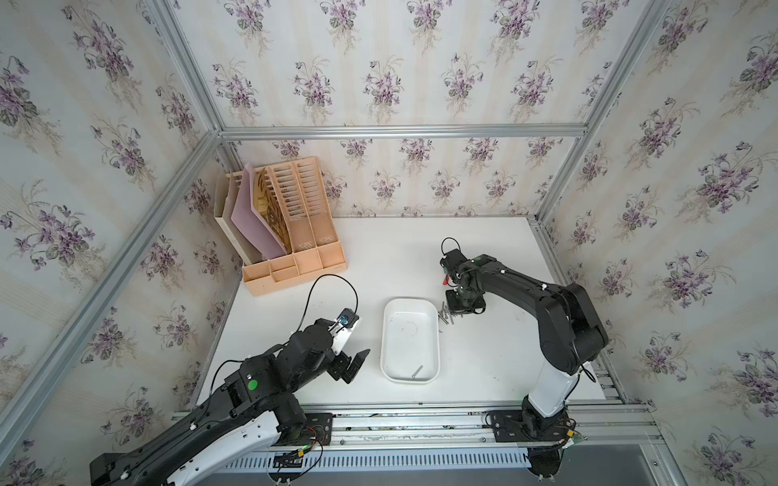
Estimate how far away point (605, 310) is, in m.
0.94
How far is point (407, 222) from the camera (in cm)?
125.8
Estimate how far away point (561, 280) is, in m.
1.07
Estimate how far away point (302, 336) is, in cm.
50.4
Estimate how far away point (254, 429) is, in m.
0.60
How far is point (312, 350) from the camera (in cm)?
49.7
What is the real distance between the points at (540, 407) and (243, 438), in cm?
61.2
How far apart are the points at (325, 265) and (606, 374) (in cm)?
92.5
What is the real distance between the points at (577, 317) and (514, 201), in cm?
78.5
